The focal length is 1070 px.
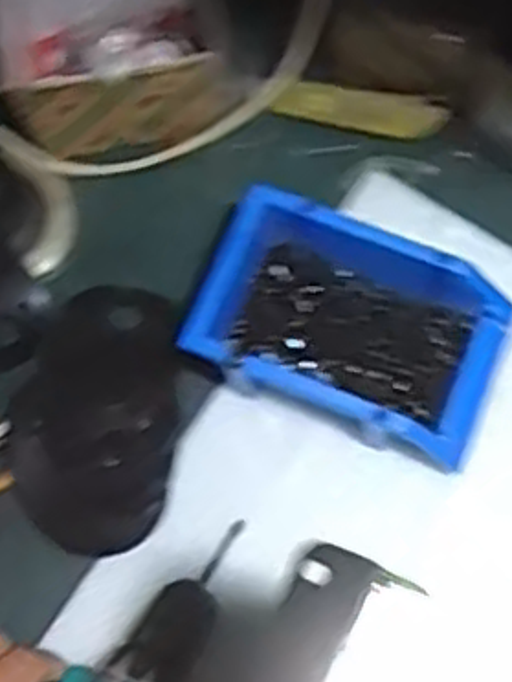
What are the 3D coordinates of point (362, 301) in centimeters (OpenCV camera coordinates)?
(7.0, -2.6, 70.1)

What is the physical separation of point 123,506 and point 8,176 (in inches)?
9.97

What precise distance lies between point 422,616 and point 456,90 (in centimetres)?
35.3

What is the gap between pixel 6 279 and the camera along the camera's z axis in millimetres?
713

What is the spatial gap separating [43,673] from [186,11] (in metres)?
0.451

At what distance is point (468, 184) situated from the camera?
0.745 meters

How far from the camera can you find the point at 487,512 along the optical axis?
66.5cm

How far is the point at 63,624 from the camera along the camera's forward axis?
26.35 inches

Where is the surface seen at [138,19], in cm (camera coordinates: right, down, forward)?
(-7.6, -21.0, 70.6)

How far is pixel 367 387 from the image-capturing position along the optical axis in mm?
676

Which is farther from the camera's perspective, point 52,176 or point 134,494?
point 52,176

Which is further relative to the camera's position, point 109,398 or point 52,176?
point 52,176

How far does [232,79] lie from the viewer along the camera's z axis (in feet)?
2.492

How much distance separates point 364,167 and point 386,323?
0.124 meters

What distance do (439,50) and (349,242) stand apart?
16.2 centimetres

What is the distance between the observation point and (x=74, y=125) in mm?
721

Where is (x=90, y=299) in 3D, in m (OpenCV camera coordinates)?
(-0.108, -0.028, 0.724)

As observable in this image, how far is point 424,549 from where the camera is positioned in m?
0.664

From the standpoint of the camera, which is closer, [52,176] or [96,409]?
[96,409]

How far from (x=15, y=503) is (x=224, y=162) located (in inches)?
10.54

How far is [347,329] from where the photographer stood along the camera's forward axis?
2.268ft
